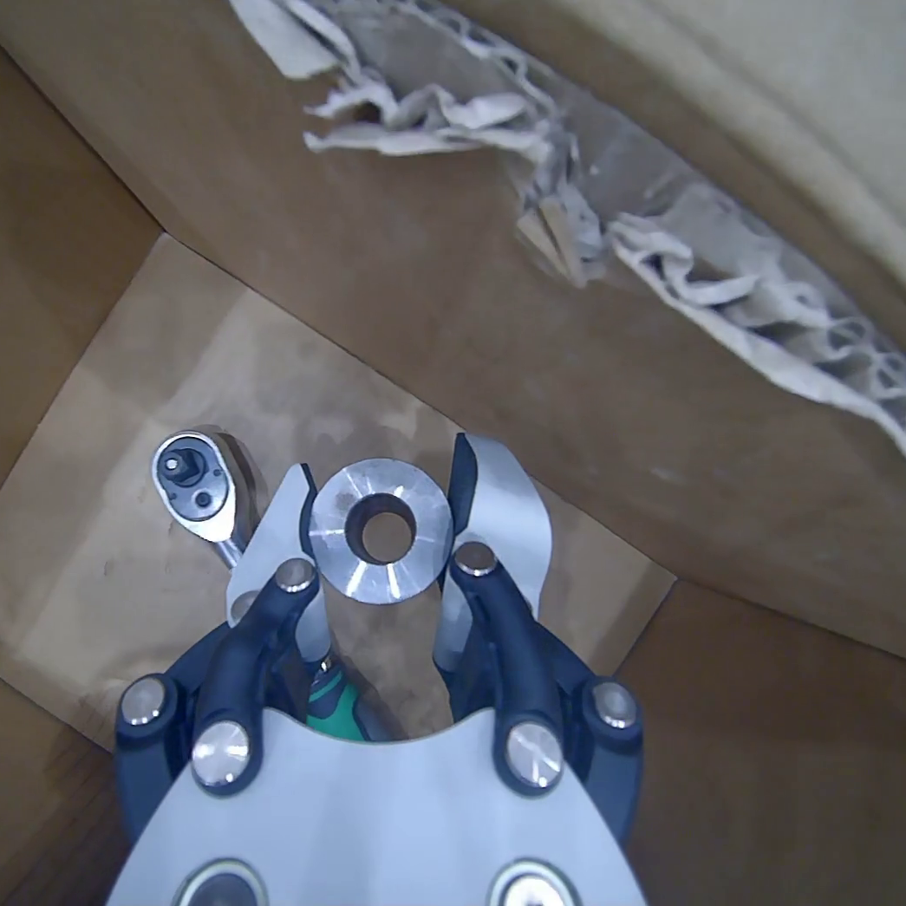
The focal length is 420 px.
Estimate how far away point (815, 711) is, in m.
0.120
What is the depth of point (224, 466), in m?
0.165
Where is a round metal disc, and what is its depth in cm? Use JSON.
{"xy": [365, 488], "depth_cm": 11.0}
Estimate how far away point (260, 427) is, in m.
0.185
